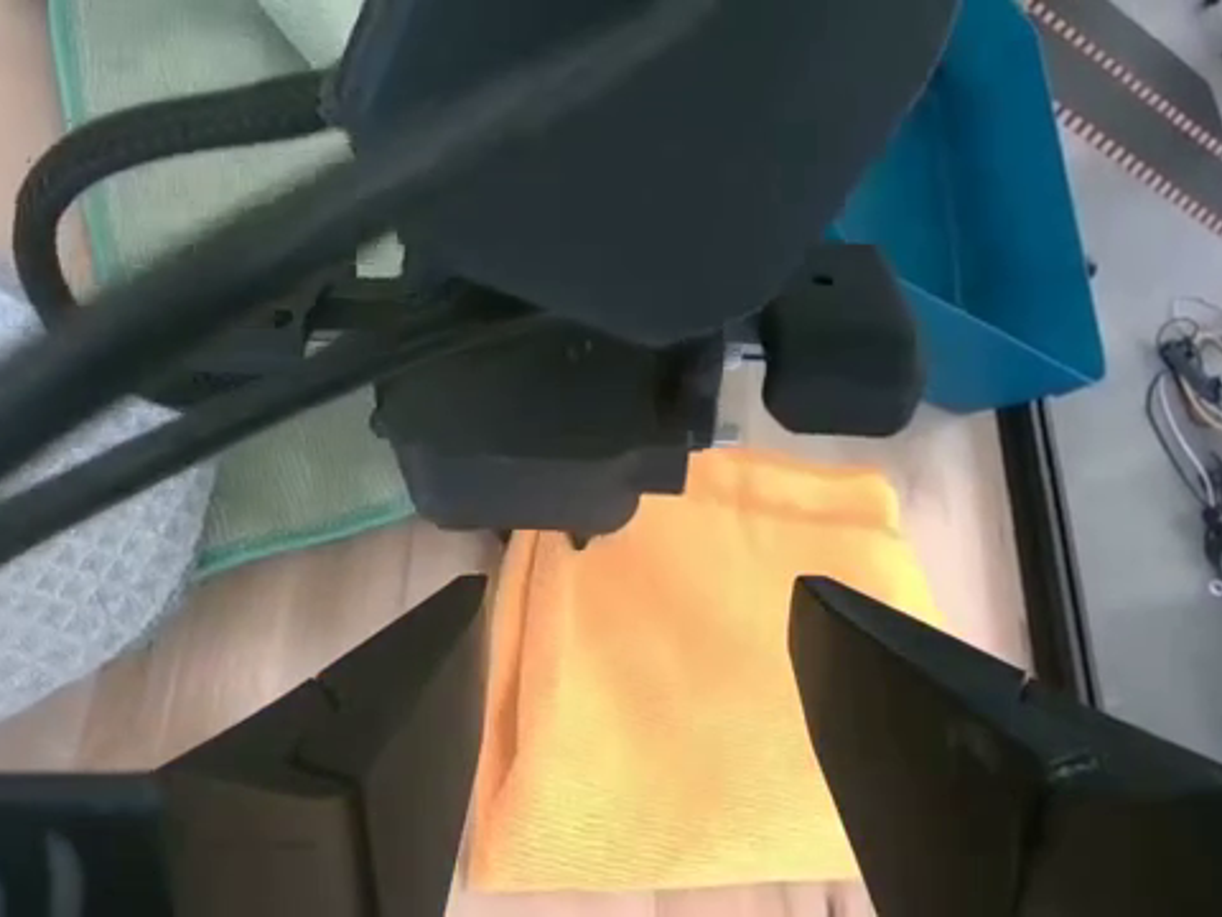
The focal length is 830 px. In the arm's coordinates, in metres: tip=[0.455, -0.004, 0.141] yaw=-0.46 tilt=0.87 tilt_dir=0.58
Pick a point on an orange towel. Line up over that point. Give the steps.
Orange towel: at (688, 666)
Going straight down, the gripper lands at: (328, 693)
Offset right in the picture ≈ 0.121 m
Offset up in the picture ≈ 0.014 m
Picture right, in the arm's axes = (cos(yaw), sin(yaw)) = (cos(-0.46), sin(-0.46)) = (0.896, -0.444)
Picture up, in the arm's axes = (-sin(yaw), cos(yaw)) = (0.444, 0.896)
Move = offset right × picture right + offset up × picture up = 0.121 × (0.896, -0.444) + 0.014 × (0.444, 0.896) = (0.115, -0.041) m
Target = tip + move = (0.455, -0.004) + (0.115, -0.041) = (0.570, -0.045) m
Distance to move = √(0.115² + (-0.041)²) = 0.122 m
Already lined up (within 0.02 m)? 0.122 ≥ 0.02, so no
